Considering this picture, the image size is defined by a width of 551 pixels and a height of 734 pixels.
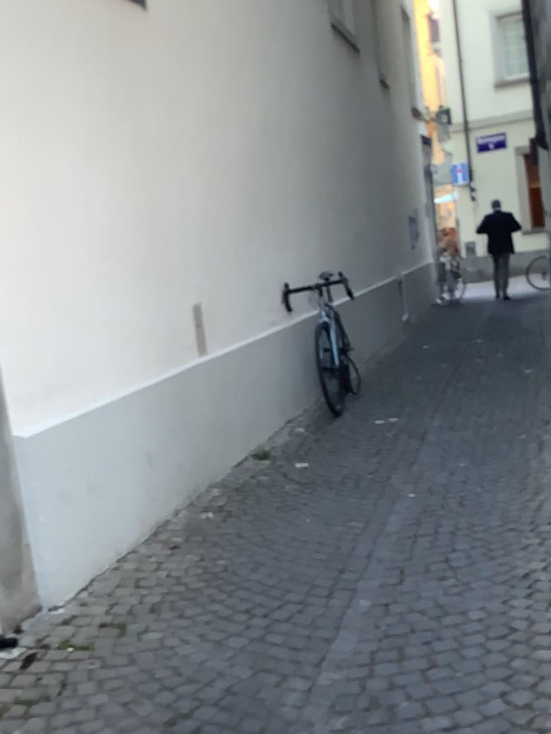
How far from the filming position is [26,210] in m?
3.42

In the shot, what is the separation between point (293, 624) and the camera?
9.99ft

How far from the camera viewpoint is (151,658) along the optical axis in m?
2.83

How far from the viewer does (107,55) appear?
4.21m

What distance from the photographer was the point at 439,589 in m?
3.19

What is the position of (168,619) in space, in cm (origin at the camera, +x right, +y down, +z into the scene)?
(-37, 87, 313)

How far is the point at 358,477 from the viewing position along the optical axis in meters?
4.81

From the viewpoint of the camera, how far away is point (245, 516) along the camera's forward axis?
429 centimetres

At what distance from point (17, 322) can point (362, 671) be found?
172 centimetres

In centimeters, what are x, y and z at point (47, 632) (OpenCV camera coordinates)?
(-77, 90, 307)

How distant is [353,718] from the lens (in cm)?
240

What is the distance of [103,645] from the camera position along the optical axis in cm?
295

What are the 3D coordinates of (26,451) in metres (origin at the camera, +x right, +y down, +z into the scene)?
(-0.90, 0.31, 3.26)
